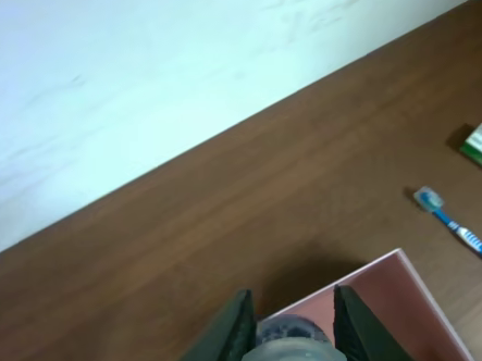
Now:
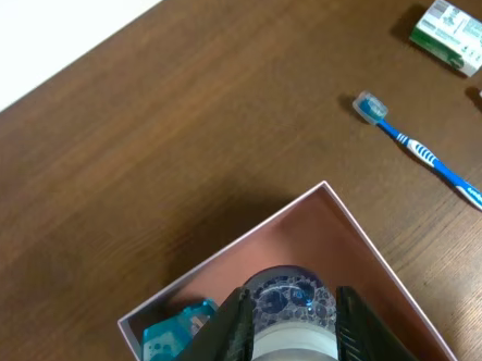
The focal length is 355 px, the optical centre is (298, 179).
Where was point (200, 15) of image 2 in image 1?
[302, 118]
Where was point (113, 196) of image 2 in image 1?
[224, 243]
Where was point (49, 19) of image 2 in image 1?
[206, 113]
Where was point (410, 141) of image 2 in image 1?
[460, 229]
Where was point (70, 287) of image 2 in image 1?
[183, 310]
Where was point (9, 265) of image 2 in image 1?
[140, 286]
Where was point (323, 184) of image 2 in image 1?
[397, 251]
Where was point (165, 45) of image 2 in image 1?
[274, 136]
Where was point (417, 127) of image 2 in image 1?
[466, 218]
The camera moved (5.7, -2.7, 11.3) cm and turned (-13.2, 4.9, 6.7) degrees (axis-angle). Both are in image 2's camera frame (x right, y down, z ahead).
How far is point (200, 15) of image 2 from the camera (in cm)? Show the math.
Match in image 1: (302, 118)
Lens distortion: small
Corrected for the turn = (302, 118) rotated by (13.2, -4.9, -6.7) degrees = (258, 30)
Disparity in x = 258 − 200 = 58 px
Pixels from centre = 258 − 298 = -40 px
Depth = (focal length × move right − pixels from centre × move ahead) ÷ disparity = (355 × 5.7 − (-40) × 11.3) ÷ 58 = (2023.5 − (-452)) ÷ 58 = 2475.5 ÷ 58 = 42.7 cm
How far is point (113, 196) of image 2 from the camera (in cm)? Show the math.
Match in image 1: (224, 243)
Lens distortion: small
Corrected for the turn = (224, 243) rotated by (13.2, -4.9, -6.7) degrees = (197, 171)
Disparity in x = 197 − 113 = 84 px
Pixels from centre = 197 − 298 = -101 px
Depth = (focal length × move right − pixels from centre × move ahead) ÷ disparity = (355 × 5.7 − (-101) × 11.3) ÷ 84 = (2023.5 − (-1141.3)) ÷ 84 = 3164.8 ÷ 84 = 37.7 cm
